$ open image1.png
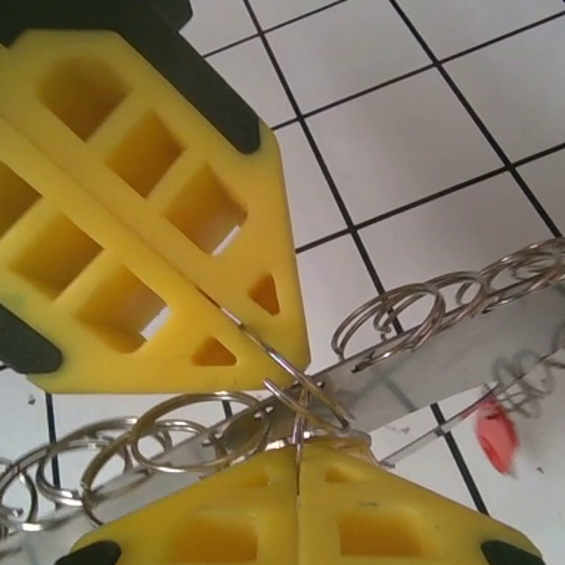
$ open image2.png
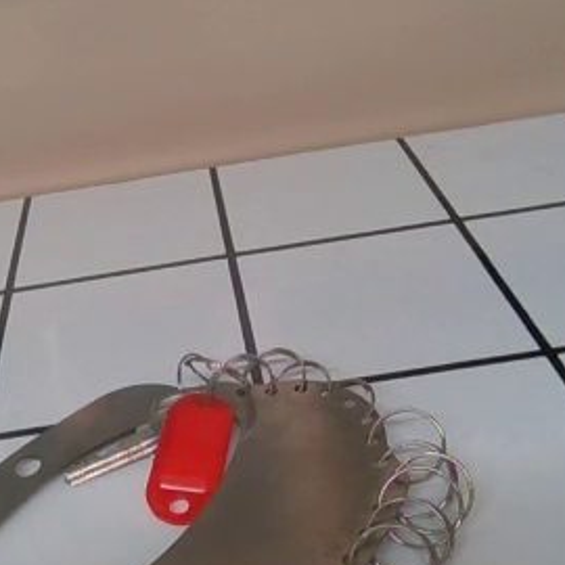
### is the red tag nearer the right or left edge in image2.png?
left

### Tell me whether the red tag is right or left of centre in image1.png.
right

